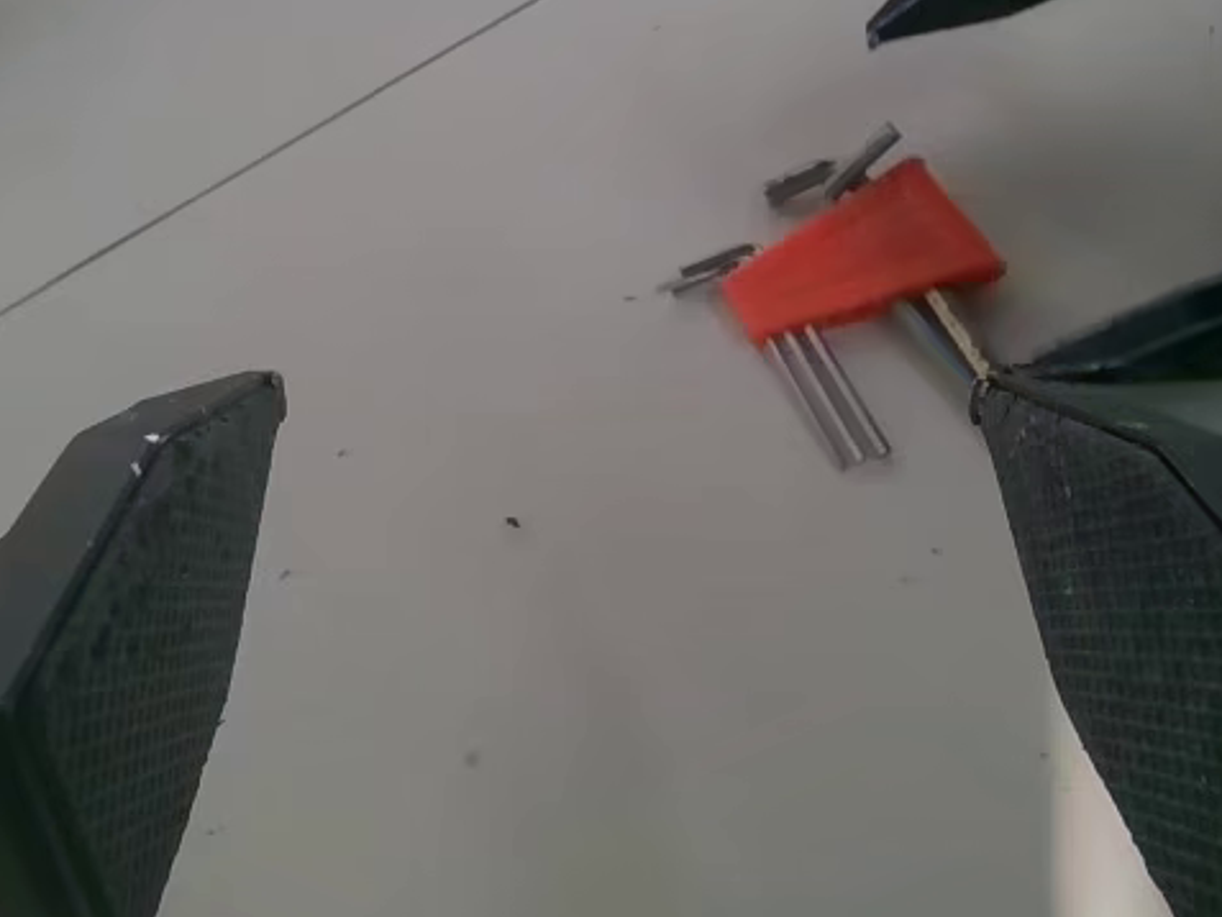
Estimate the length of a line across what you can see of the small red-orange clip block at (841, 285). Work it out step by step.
Actual size ≈ 4.8 cm
Opposite edges: (753, 340), (961, 213)
Size in the image = √((961 − 753)² + (340 − 213)²) = 244 px
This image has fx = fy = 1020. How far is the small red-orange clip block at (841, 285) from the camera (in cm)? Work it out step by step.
Distance from the camera = focal length × actual size ÷ size in the image = 1020 × 4.8 ÷ 244 = 20.1 cm
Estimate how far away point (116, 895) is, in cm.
6.5
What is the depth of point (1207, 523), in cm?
6.8
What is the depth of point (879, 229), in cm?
19.9
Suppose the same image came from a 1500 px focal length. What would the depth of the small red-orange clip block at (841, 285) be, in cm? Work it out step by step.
Distance from the camera = focal length × actual size ÷ size in the image = 1500 × 4.8 ÷ 244 = 29.5 cm
